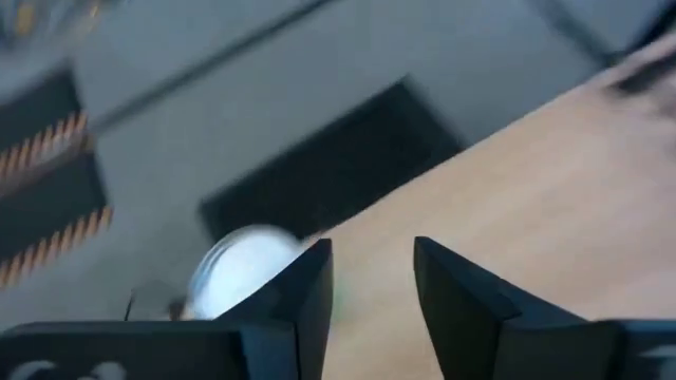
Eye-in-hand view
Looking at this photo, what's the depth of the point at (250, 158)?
Somewhere near 4.5 ft.
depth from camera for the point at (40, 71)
Close to 5.8 ft.
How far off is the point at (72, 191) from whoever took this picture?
Looks like 4.8 ft.
